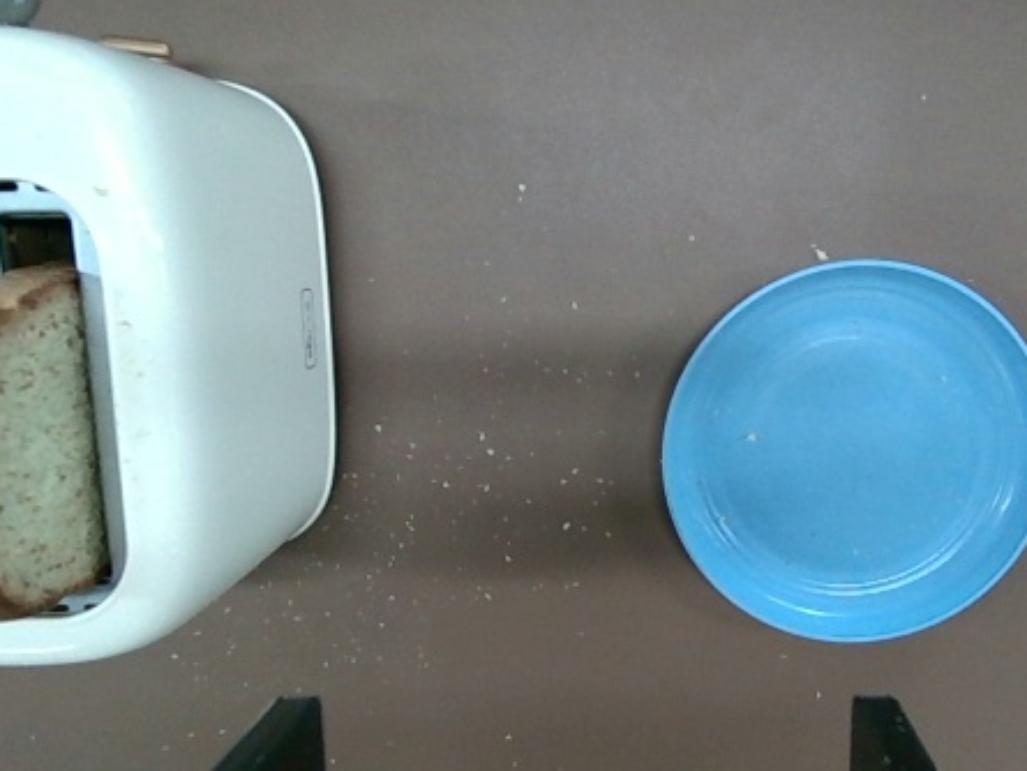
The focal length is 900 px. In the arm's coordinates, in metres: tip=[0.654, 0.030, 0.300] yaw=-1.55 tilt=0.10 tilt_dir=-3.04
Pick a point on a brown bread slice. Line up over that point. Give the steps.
Brown bread slice: at (1, 481)
Where the gripper would land: (622, 388)
Offset right in the picture ≈ -0.180 m
Offset up in the picture ≈ 0.016 m, after correcting for the viewing angle (in raw pixels, the point is below the landing spot)
Picture right, in the arm's axes = (cos(yaw), sin(yaw)) = (cos(-1.55), sin(-1.55)) = (0.021, -1.000)
Picture up, in the arm's axes = (-sin(yaw), cos(yaw)) = (1.000, 0.021)
Move = offset right · picture right + offset up · picture up = -0.180 · (0.021, -1.000) + 0.016 · (1.000, 0.021) = (0.012, 0.180) m
Target = tip + move = (0.654, 0.030) + (0.012, 0.180) = (0.666, 0.210) m
Distance to move = √(0.012² + 0.180²) = 0.180 m
Already lined up (within 0.02 m)? 0.180 ≥ 0.02, so no
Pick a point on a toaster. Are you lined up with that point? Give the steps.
Toaster: at (51, 146)
Where the gripper would land: (622, 388)
Offset right in the picture ≈ -0.178 m
Offset up in the picture ≈ 0.115 m
Picture right, in the arm's axes = (cos(yaw), sin(yaw)) = (cos(-1.55), sin(-1.55)) = (0.021, -1.000)
Picture up, in the arm's axes = (-sin(yaw), cos(yaw)) = (1.000, 0.021)
Move = offset right · picture right + offset up · picture up = -0.178 · (0.021, -1.000) + 0.115 · (1.000, 0.021) = (0.111, 0.180) m
Target = tip + move = (0.654, 0.030) + (0.111, 0.180) = (0.765, 0.210) m
Distance to move = √(0.111² + 0.180²) = 0.211 m
Lined up (within 0.02 m)? 0.211 ≥ 0.02, so no
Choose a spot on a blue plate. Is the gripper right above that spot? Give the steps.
Blue plate: at (861, 418)
Where the gripper would land: (622, 388)
Offset right in the picture ≈ 0.125 m
Offset up in the picture ≈ -0.018 m
Picture right, in the arm's axes = (cos(yaw), sin(yaw)) = (cos(-1.55), sin(-1.55)) = (0.021, -1.000)
Picture up, in the arm's axes = (-sin(yaw), cos(yaw)) = (1.000, 0.021)
Move = offset right · picture right + offset up · picture up = 0.125 · (0.021, -1.000) + (-0.018) · (1.000, 0.021) = (-0.015, -0.125) m
Target = tip + move = (0.654, 0.030) + (-0.015, -0.125) = (0.639, -0.095) m
Distance to move = √((-0.015)² + (-0.125)²) = 0.126 m
Lined up (within 0.02 m)? 0.126 ≥ 0.02, so no
